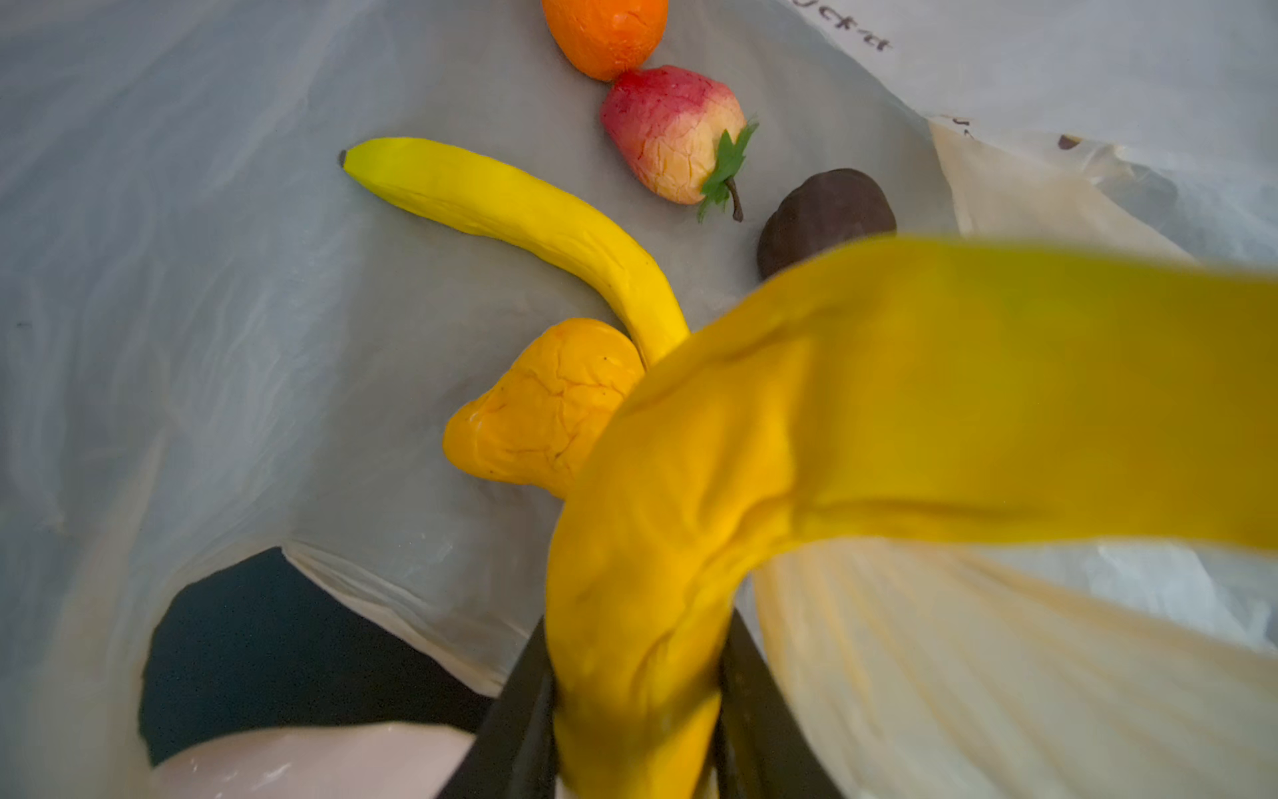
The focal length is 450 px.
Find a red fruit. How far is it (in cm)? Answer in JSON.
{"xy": [671, 118], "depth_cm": 19.3}
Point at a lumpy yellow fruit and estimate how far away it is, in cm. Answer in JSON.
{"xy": [521, 437], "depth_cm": 16.1}
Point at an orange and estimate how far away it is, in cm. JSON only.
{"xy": [606, 34], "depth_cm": 19.7}
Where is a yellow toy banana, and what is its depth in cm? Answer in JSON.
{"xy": [446, 184], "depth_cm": 18.6}
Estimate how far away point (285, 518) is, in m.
0.179
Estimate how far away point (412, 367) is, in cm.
19.3
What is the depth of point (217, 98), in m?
0.188
